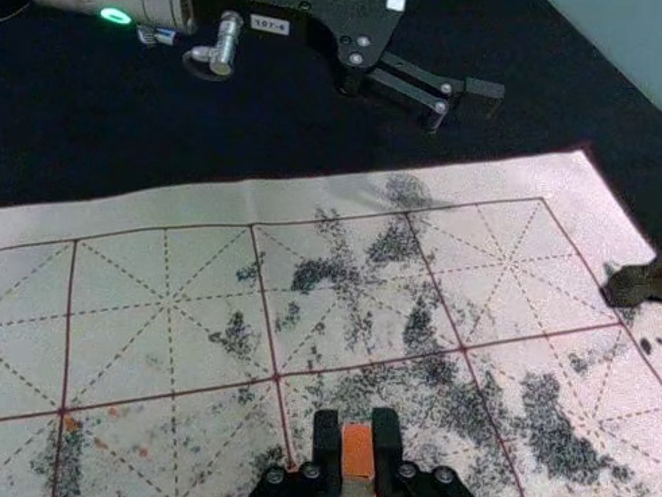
* **estimated depth of the block at pixel (356, 446):** 14.8 cm
* **measured depth of the point at (362, 309):** 28.8 cm
* **the point at (610, 26) z distance from camera:** 48.1 cm
* **the point at (624, 74)/the point at (322, 327) farther from lens:** The point at (624, 74)
